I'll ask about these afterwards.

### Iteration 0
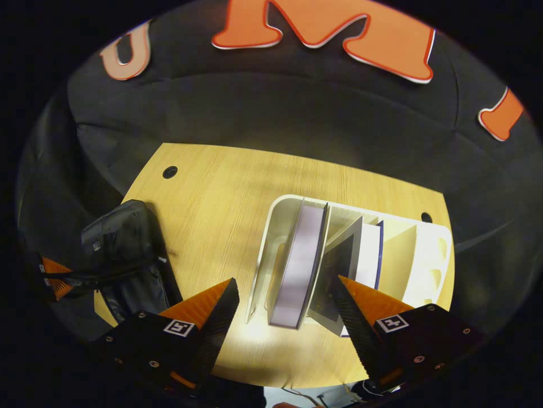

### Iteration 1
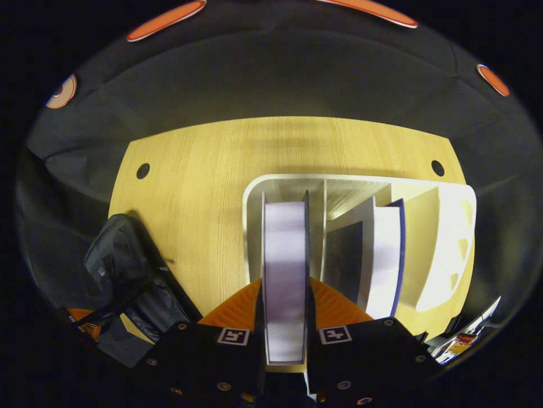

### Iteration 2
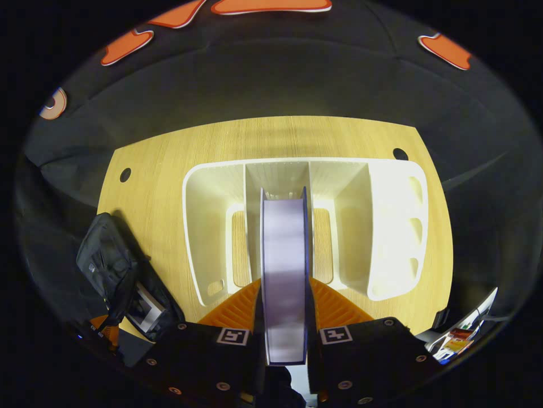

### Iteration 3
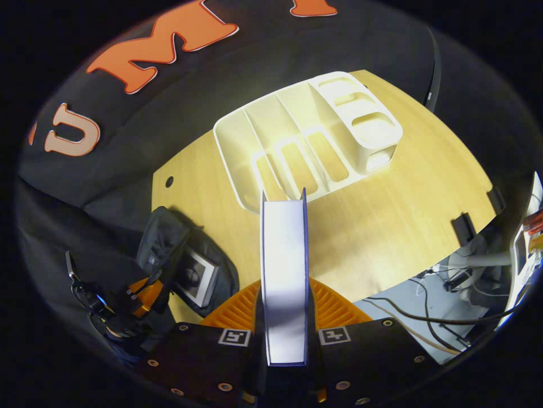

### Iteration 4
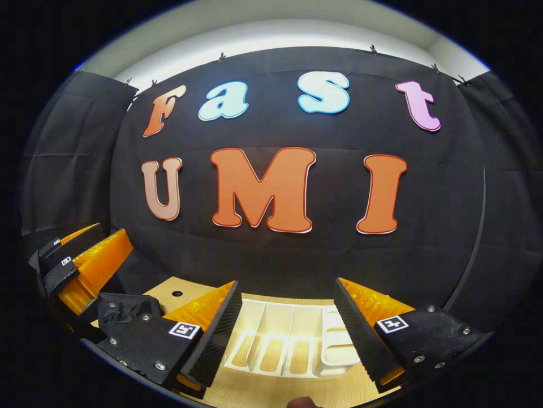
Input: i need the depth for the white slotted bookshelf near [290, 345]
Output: about 39.0cm
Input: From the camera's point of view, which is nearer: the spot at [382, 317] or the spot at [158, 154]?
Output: the spot at [382, 317]
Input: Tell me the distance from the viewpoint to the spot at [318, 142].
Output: about 50.9cm
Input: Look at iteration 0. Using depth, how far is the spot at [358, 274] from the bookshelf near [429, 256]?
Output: about 19.3cm
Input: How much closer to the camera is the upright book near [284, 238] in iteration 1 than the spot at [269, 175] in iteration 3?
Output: 34.6cm
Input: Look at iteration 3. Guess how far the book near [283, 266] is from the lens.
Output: about 12.2cm
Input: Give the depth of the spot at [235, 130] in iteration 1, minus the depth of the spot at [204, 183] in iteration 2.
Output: 17.3cm
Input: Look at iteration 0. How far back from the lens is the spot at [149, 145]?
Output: about 58.7cm
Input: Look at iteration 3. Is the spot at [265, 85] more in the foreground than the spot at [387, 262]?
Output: no
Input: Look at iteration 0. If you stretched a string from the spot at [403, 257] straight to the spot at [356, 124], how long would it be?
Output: about 30.9cm
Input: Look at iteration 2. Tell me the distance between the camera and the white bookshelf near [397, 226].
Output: about 19.9cm
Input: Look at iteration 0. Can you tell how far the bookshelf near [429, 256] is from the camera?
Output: about 21.0cm
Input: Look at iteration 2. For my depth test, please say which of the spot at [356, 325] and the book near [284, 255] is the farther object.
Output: the book near [284, 255]
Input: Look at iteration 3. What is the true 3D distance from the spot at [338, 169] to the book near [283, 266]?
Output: about 35.5cm
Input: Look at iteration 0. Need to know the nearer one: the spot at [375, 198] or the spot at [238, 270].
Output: the spot at [238, 270]
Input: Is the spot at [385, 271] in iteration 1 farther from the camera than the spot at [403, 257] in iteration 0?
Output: no
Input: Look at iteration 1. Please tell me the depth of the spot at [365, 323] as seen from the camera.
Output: about 6.3cm
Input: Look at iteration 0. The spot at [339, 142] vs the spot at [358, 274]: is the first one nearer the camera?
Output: no
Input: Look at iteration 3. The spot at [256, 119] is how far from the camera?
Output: about 38.1cm
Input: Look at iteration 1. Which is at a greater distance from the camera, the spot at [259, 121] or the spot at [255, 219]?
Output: the spot at [259, 121]
